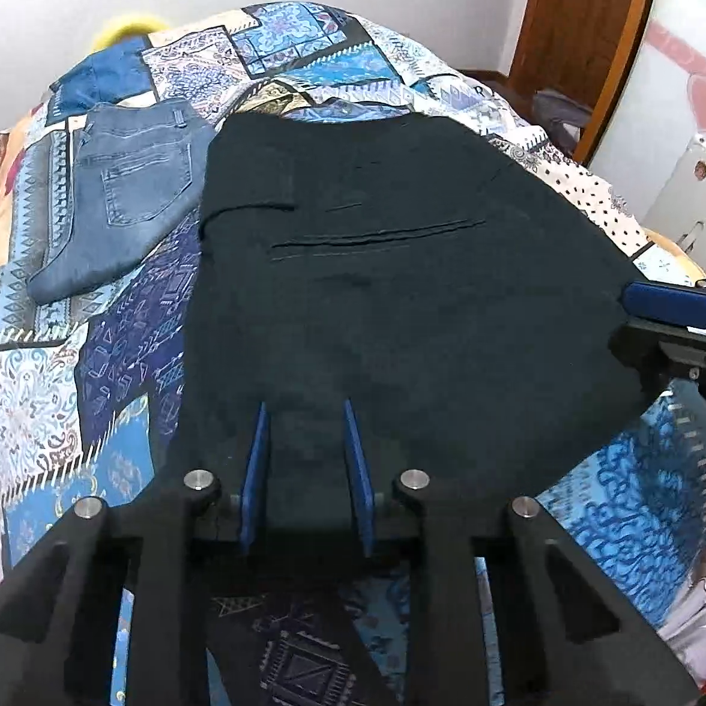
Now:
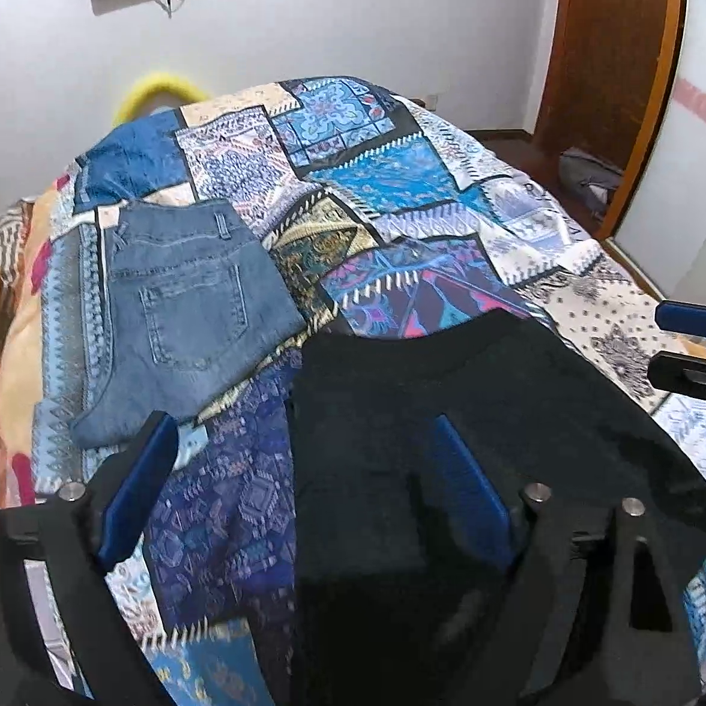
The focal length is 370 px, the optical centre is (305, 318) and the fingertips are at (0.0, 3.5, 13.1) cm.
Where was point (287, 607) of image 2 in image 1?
[184, 365]
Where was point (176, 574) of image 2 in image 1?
[100, 387]
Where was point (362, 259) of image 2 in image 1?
[294, 114]
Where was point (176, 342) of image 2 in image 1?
[129, 206]
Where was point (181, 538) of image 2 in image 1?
[109, 350]
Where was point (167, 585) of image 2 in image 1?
[90, 399]
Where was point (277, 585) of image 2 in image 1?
[178, 349]
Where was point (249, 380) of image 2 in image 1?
[187, 215]
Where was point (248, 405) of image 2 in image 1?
[183, 230]
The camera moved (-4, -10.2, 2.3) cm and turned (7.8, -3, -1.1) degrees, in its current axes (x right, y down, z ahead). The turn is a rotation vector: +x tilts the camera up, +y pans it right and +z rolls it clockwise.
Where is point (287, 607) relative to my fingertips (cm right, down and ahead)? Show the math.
In image 1: (184, 365)
Lens distortion: too large to triangulate
Depth by eye ≈ 14.5 cm
Right of the camera ≈ -0.9 cm
Down from the camera ≈ 14.7 cm
Offset = (right, down, depth) - fingertips = (-0.9, 14.7, 14.5) - (0.0, 3.5, 13.1) = (-0.9, 11.2, 1.4) cm
Would the fingertips close on that exact spot? no
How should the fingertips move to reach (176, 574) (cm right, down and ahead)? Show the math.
In image 1: (100, 387)
Lens distortion: too large to triangulate
Depth by eye ≈ 19.6 cm
Right of the camera ≈ -8.8 cm
Down from the camera ≈ 17.5 cm
Offset = (right, down, depth) - fingertips = (-8.8, 17.5, 19.6) - (0.0, 3.5, 13.1) = (-8.8, 14.0, 6.5) cm
Would the fingertips close on that exact spot? no
